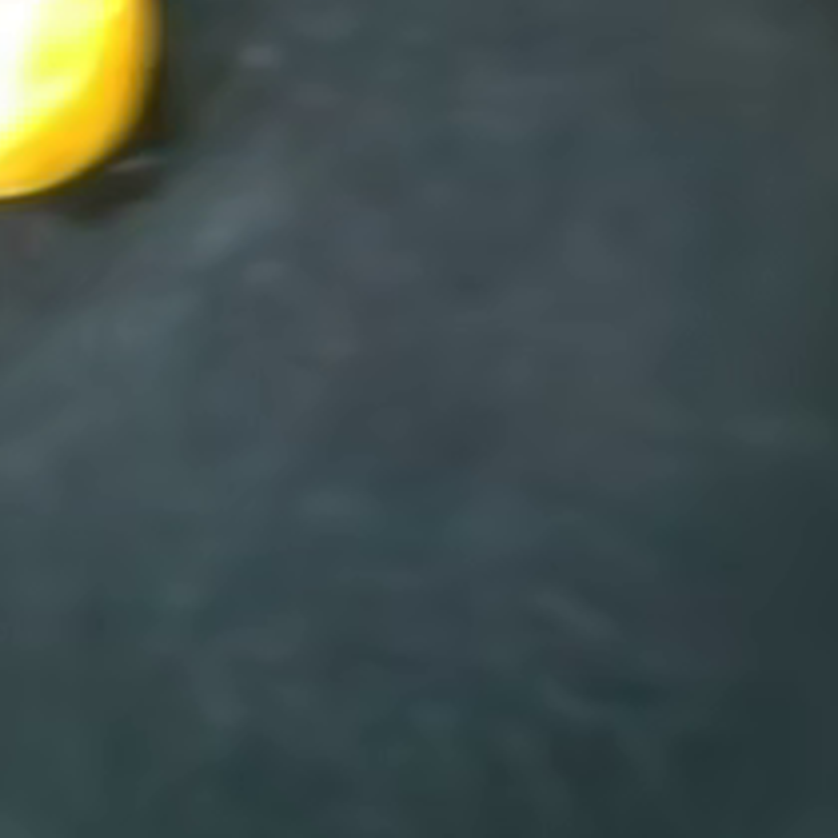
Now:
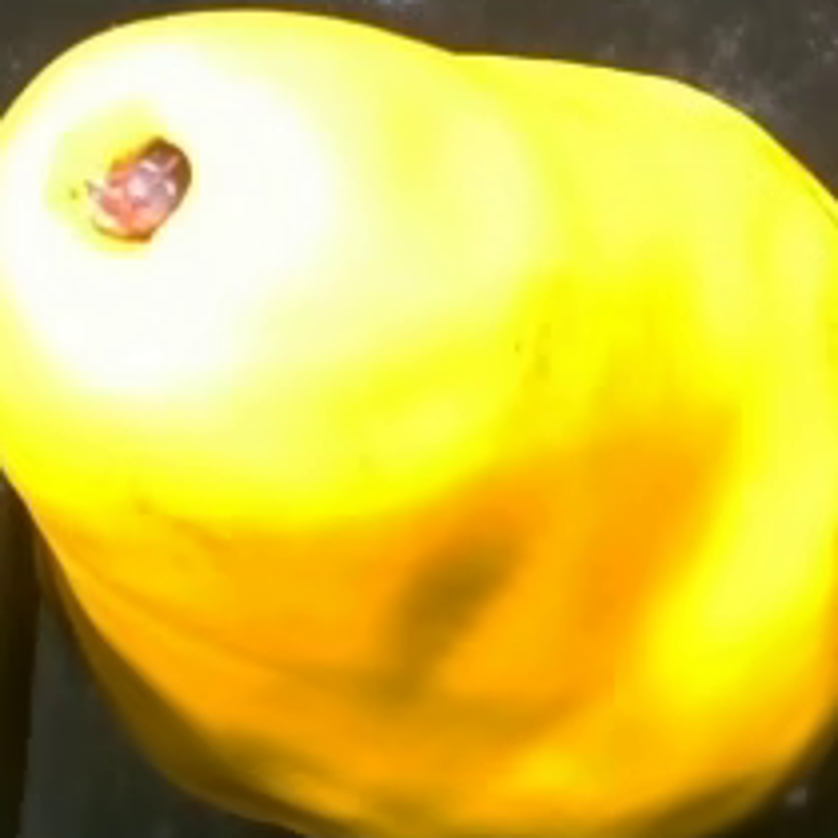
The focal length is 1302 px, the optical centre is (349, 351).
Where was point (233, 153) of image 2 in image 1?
out of view
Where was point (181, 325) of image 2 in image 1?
out of view
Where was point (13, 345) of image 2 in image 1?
out of view
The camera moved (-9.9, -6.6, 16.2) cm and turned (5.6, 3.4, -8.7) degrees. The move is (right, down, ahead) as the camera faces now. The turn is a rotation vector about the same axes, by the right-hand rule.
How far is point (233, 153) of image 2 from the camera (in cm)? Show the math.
Same point in image 1: out of view, so can't triangulate
Estimated depth ≈ 7.1 cm
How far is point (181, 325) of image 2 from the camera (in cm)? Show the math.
Same point in image 1: out of view, so can't triangulate
Estimated depth ≈ 6.9 cm
